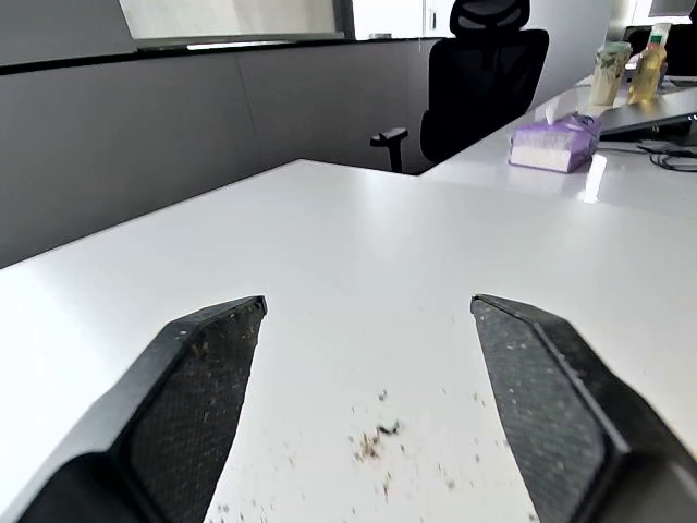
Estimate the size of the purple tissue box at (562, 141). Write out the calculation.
True span ~ 12.6 cm
Opposite edges: (514, 134), (595, 147)
Span in the image = sqrt((595 - 514)**2 + (147 - 134)**2) = 82 px
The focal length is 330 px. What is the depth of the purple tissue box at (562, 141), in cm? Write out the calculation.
Depth = focal length * true span / span in the image = 330 * 12.6 / 82 = 50.7 cm
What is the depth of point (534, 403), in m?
0.066
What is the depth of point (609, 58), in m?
0.881
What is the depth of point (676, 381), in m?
0.198
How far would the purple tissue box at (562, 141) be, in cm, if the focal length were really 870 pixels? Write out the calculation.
Depth = focal length * true span / span in the image = 870 * 12.6 / 82 = 133.7 cm
